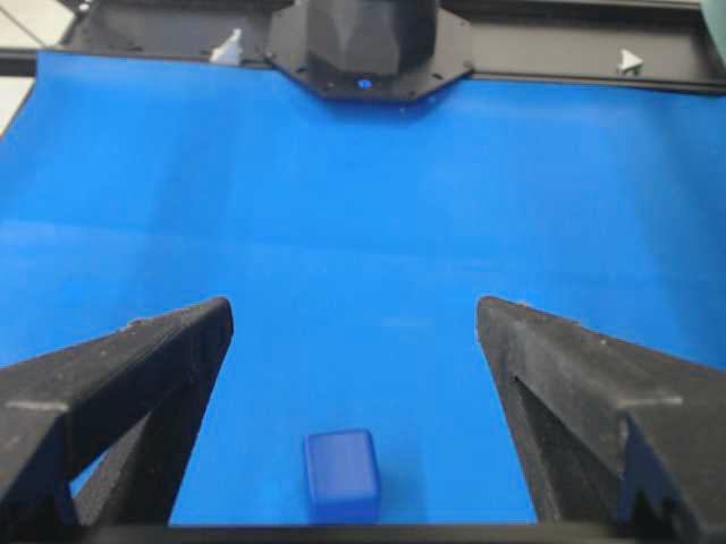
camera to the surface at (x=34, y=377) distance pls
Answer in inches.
approximately 3.9 inches
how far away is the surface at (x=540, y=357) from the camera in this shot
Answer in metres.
approximately 0.115 metres
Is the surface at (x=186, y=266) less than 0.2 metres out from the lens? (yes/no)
no
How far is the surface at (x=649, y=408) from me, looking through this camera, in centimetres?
approximately 8.8 centimetres
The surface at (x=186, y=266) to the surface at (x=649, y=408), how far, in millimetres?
approximately 473 millimetres
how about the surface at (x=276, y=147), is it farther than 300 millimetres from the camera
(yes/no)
yes
